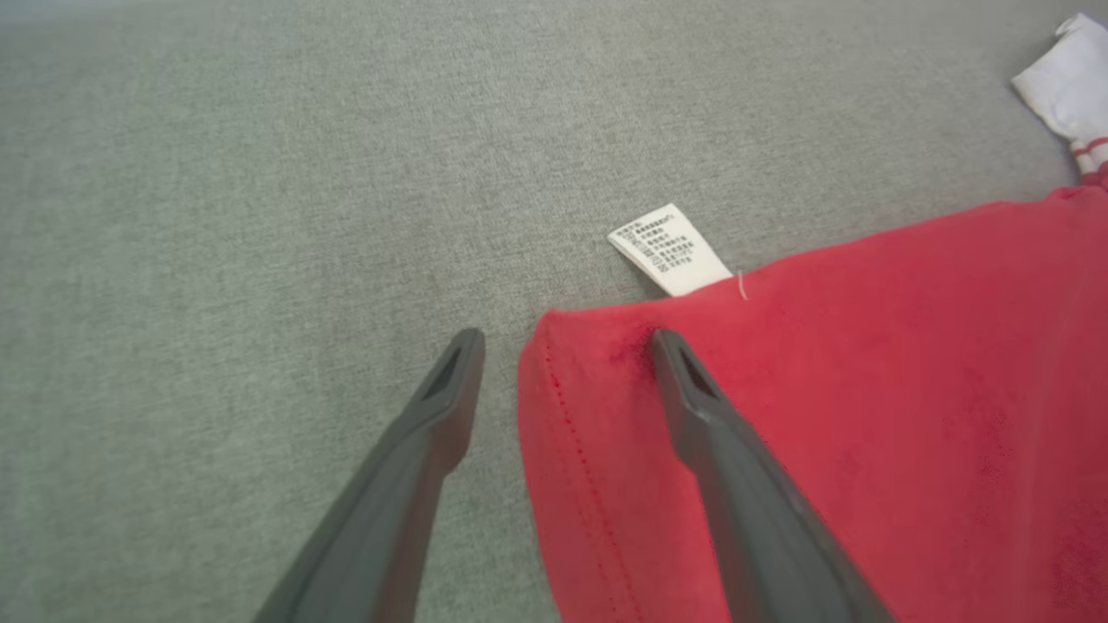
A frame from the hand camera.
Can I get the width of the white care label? 29 millimetres.
